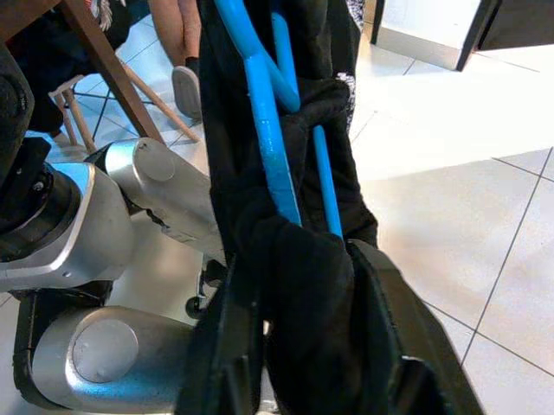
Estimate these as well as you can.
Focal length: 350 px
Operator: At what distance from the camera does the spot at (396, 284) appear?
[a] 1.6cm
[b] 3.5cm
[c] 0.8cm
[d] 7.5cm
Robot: [d] 7.5cm
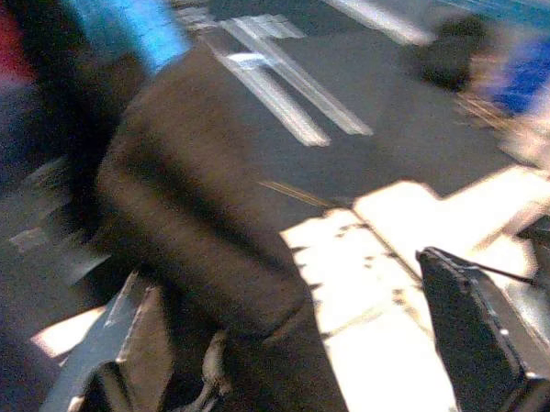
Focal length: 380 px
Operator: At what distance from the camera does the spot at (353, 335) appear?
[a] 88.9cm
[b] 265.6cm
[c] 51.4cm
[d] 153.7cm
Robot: [a] 88.9cm
